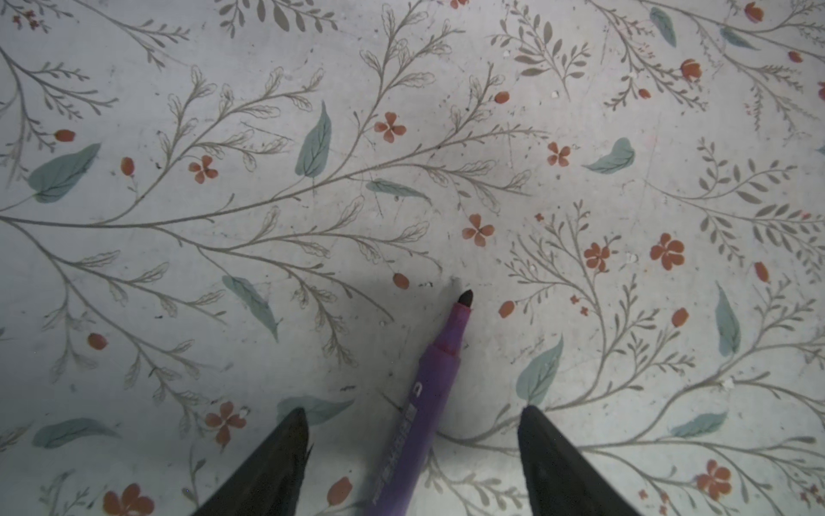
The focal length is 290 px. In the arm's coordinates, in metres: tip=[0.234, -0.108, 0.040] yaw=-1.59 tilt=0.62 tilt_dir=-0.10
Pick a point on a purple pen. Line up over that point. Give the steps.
Purple pen: at (429, 388)
Spot straight below the gripper: (407, 404)
Offset right in the image ≈ 0.009 m
Offset up in the image ≈ 0.005 m
Image right, in the arm's axes = (cos(yaw), sin(yaw)) = (cos(-1.59), sin(-1.59)) = (-0.019, -1.000)
Image up, in the arm's axes = (-sin(yaw), cos(yaw)) = (1.000, -0.019)
Move = offset right × image right + offset up × image up = 0.009 × (-0.019, -1.000) + 0.005 × (1.000, -0.019) = (0.005, -0.009) m
New position = tip + move = (0.234, -0.108) + (0.005, -0.009) = (0.239, -0.117) m
Length of the move = √(0.005² + (-0.009)²) = 0.010 m
Lined up before moving (within 0.02 m)? 0.010 < 0.02, so yes
